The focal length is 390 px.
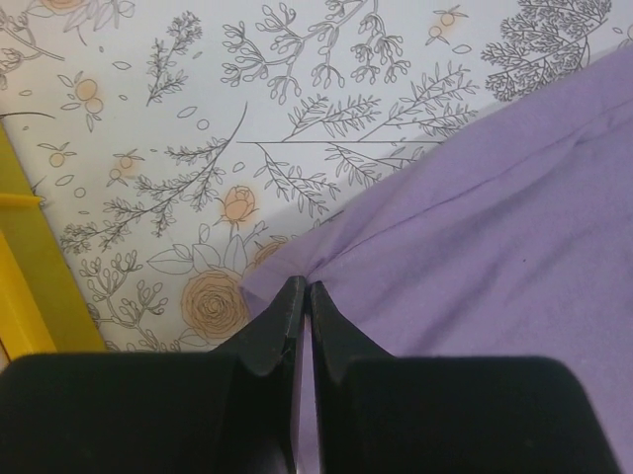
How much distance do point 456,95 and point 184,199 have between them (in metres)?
0.15

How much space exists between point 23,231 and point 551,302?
0.27 meters

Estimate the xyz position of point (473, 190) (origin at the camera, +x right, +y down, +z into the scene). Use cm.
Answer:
(8.2, -2.5, 19.4)

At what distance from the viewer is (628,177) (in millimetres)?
194

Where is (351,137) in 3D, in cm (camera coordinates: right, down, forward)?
(2.3, -5.4, 20.5)

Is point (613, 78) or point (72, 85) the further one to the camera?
point (72, 85)

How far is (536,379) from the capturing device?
32mm

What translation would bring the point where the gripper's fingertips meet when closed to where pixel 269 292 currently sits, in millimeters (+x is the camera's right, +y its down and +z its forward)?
(-19, 9, 53)

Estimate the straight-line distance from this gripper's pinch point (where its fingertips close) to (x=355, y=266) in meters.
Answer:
0.05

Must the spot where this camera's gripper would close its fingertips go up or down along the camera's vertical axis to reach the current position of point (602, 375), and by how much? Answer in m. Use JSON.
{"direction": "down", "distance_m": 0.051}

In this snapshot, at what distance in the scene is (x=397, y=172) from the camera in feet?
0.65

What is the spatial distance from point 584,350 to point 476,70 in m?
0.15

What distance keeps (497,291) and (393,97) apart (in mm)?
114

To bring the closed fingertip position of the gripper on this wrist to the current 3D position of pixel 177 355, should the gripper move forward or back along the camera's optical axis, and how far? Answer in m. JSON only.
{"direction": "back", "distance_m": 0.115}

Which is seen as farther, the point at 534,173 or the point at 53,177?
the point at 53,177

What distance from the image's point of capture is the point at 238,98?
20.8 cm

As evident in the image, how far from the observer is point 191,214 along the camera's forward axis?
211mm

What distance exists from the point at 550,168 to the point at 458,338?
0.10 m

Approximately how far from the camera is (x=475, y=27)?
201mm

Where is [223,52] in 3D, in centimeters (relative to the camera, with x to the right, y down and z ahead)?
(-4.6, -10.2, 20.9)

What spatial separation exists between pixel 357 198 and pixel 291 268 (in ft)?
0.16

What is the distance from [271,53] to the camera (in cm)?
20.7

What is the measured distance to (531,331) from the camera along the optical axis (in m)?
0.20

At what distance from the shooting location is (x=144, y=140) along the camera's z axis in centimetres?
21.2
